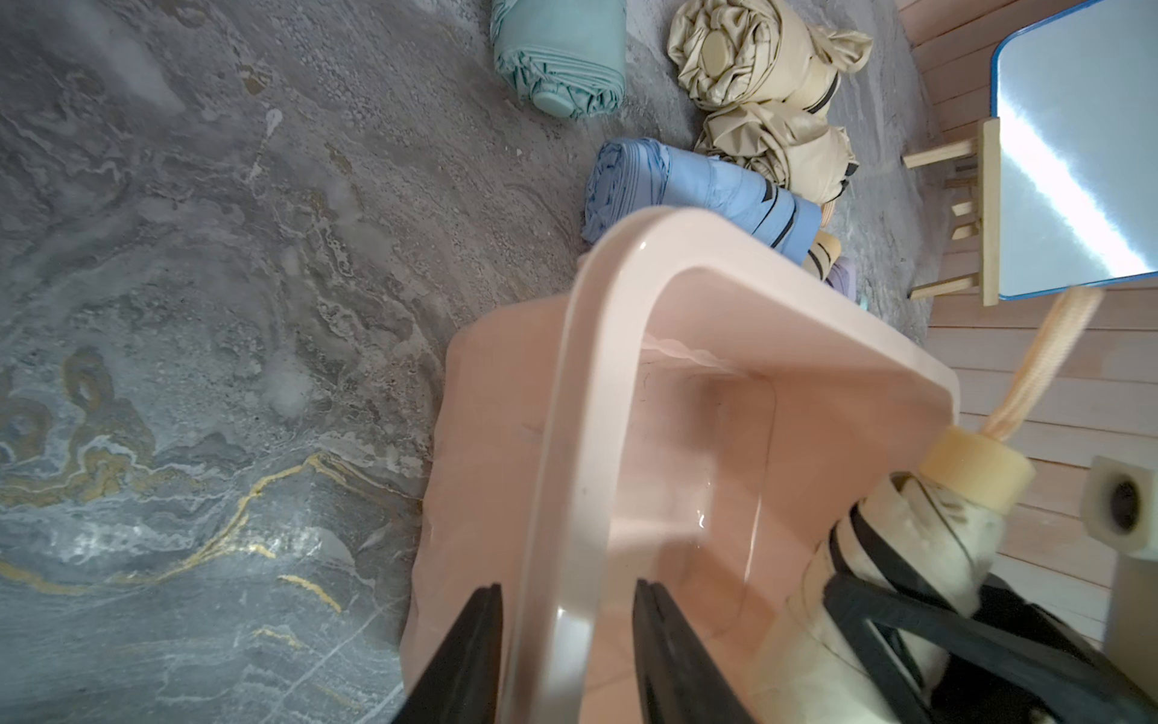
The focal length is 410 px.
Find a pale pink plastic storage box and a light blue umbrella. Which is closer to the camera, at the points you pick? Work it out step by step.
Pale pink plastic storage box: at (573, 489), depth: about 8.2 cm
Light blue umbrella: at (561, 41), depth: about 18.1 cm
Depths: 8.2 < 18.1
Closer to the camera: pale pink plastic storage box
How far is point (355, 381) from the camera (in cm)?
18.0
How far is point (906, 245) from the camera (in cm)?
56.5
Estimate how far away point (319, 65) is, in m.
0.161
